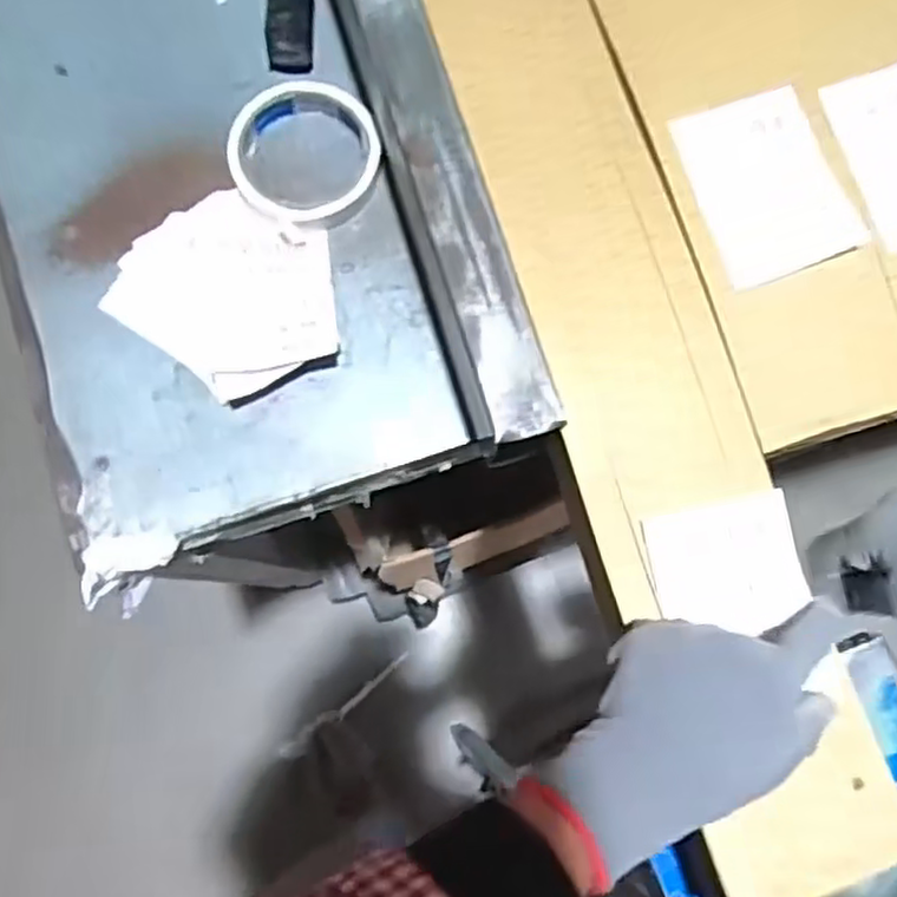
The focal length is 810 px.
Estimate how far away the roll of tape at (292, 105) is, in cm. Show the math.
Endpoints: (225, 153), (382, 153)
Real size ~ 10.0 cm
Size in pixels = 382 - 225 = 157 px
Depth = focal length * real size / size in pixels = 810 * 10.0 / 157 = 51.6 cm
